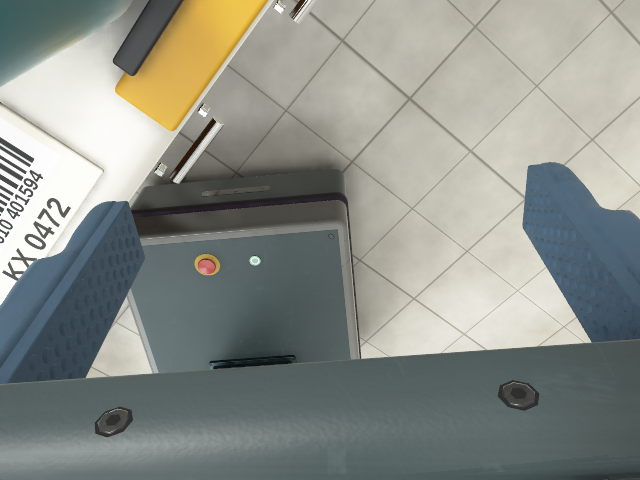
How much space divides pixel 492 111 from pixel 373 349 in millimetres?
681

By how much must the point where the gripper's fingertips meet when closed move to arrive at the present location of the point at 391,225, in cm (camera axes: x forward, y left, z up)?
(115.2, -16.3, 2.6)

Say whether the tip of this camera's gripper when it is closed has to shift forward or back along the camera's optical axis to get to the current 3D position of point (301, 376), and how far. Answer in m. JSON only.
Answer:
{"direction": "back", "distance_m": 0.088}

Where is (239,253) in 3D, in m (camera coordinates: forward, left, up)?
(1.050, 0.148, -0.025)

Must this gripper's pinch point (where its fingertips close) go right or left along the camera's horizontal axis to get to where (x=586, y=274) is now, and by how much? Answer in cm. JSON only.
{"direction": "right", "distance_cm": 5.4}

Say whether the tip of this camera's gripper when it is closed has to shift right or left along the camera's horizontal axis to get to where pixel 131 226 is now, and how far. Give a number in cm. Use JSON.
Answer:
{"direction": "left", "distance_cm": 5.5}

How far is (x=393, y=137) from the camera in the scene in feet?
3.96

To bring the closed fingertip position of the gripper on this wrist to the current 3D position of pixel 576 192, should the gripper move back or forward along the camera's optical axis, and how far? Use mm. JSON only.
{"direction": "back", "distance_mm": 26}

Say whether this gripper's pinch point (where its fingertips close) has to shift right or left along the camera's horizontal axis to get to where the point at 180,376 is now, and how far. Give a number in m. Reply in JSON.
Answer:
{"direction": "left", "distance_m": 0.021}

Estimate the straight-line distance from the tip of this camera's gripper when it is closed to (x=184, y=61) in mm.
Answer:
148

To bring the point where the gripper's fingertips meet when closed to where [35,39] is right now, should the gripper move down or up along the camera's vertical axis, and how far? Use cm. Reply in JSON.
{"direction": "up", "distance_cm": 5.2}

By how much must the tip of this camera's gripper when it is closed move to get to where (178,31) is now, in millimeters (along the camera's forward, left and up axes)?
(101, 68, 89)

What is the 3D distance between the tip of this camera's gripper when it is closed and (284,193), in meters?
0.97

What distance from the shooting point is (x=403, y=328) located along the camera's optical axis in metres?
1.47

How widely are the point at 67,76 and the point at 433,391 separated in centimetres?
27.6

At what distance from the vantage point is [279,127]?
1.20m

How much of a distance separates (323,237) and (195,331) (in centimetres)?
33.8

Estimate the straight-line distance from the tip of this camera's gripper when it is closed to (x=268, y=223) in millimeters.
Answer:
872

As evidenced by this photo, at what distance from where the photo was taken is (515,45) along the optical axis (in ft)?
3.64

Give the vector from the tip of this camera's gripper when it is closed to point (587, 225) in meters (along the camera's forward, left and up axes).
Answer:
(-0.038, -0.057, -0.004)
